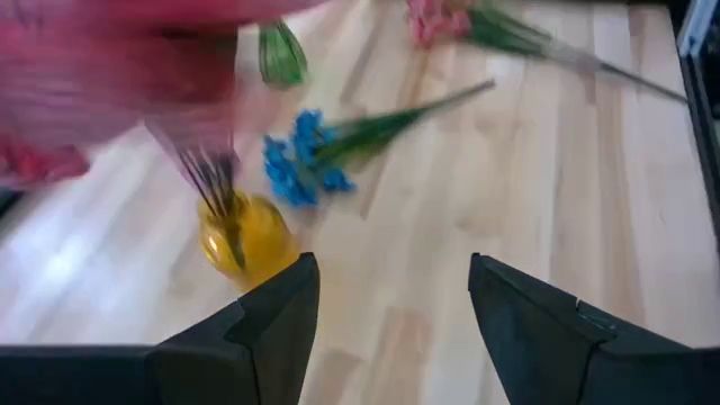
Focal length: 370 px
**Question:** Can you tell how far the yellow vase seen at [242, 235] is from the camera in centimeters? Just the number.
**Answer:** 26.3

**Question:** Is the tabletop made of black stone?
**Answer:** No, the tabletop is light-coloured and looks like wood.

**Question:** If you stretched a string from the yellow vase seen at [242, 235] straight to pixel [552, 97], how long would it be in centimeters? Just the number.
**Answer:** 39.5

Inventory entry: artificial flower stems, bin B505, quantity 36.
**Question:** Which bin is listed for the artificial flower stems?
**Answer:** The artificial flower stems are listed in bin B505.

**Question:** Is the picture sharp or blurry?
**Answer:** Blurry, especially top left

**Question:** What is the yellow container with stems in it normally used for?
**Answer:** It is a vase, normally used for holding flowers.

